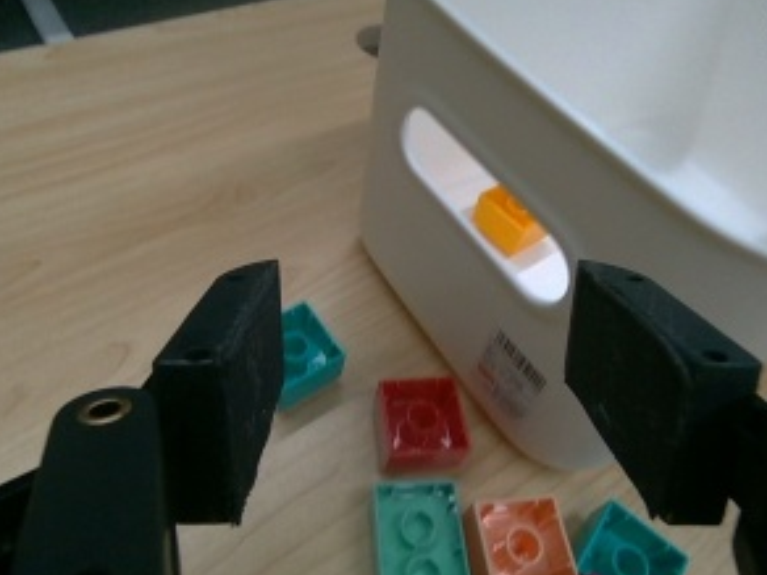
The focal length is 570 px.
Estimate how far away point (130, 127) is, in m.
0.329
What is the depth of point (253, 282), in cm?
9.3
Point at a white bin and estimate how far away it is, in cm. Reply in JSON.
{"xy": [592, 82], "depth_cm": 33.6}
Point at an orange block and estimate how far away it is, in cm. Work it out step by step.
Pixel: (508, 227)
Endpoints: (480, 198), (528, 246)
Size in pixels = sqrt((528 - 480)^2 + (246 - 198)^2) = 68 px
Real size: about 3.5 cm
Distance = focal length * real size / size in pixels = 570 * 3.5 / 68 = 29.3 cm
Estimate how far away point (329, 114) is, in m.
0.364
